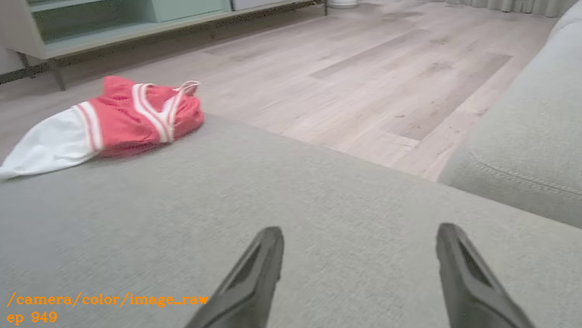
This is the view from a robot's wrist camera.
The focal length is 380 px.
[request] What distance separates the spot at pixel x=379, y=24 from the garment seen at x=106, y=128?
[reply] 103.2 inches
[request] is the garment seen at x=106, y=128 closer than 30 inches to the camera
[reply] Yes
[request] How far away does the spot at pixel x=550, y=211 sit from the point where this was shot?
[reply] 16.3 inches
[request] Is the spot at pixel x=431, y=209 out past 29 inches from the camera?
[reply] No
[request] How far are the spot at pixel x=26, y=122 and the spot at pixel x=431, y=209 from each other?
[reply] 66.5 inches
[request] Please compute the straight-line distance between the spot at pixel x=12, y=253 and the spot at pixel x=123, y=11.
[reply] 85.1 inches
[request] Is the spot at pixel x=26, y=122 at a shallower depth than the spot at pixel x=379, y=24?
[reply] Yes
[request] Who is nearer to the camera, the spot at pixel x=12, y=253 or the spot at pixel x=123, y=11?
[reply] The spot at pixel x=12, y=253
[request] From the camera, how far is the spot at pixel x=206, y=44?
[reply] 96.6 inches
